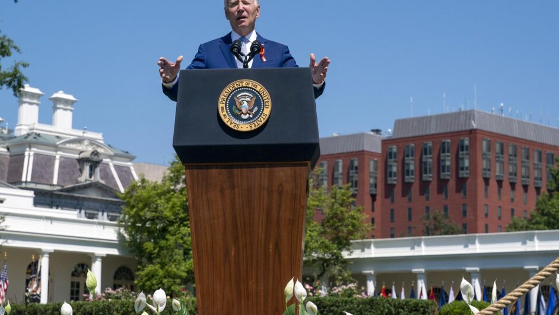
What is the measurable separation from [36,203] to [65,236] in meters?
18.9

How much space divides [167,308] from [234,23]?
12523 millimetres

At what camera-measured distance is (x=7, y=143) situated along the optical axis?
228 feet

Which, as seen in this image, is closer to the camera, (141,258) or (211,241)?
(211,241)

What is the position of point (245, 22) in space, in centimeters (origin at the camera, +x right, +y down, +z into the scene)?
(-25, -100, 679)

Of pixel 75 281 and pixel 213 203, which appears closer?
pixel 213 203

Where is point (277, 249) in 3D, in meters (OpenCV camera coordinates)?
(-0.02, 0.61, 6.09)

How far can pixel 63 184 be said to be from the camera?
68.7 meters

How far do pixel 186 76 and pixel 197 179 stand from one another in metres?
0.70

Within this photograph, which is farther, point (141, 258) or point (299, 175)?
point (141, 258)

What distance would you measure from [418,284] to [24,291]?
19972 millimetres

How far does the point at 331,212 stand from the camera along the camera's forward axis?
46.1m

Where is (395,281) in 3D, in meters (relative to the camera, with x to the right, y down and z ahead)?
(6.26, 6.66, 49.63)

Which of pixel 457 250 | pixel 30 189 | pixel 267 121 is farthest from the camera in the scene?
pixel 30 189

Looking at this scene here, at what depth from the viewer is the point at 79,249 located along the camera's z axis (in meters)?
46.8

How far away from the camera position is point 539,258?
41.2 m

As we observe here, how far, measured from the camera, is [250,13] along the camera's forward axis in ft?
22.2

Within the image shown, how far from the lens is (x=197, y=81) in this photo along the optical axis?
6190 millimetres

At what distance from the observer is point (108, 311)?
19.1m

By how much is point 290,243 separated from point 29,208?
46.4 meters

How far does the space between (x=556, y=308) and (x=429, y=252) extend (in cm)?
1567

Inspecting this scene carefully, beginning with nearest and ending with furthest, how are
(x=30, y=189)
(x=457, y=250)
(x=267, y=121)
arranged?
(x=267, y=121)
(x=457, y=250)
(x=30, y=189)

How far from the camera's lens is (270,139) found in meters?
6.02
